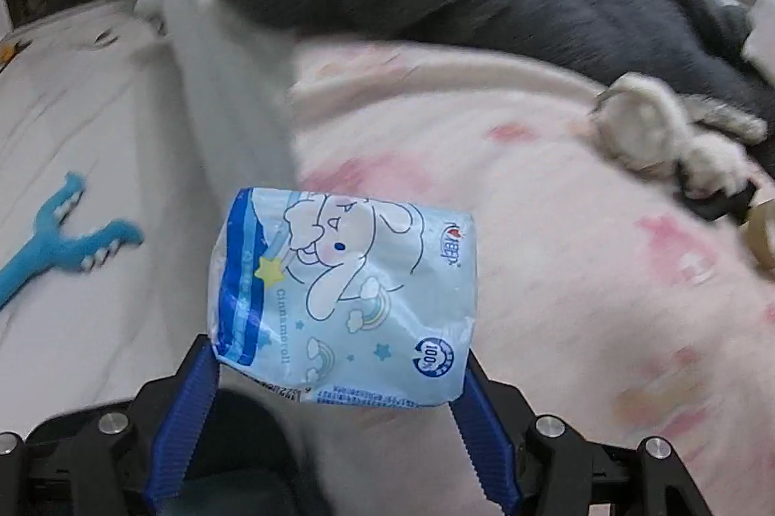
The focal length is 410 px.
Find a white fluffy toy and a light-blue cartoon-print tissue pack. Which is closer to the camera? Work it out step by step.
White fluffy toy: pixel (645, 125), depth ≈ 18.5 cm
Light-blue cartoon-print tissue pack: pixel (346, 304), depth ≈ 10.6 cm
Depths: 10.6 < 18.5
Closer: light-blue cartoon-print tissue pack
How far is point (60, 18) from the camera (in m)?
1.490
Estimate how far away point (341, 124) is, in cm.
20.8
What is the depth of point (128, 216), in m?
0.736
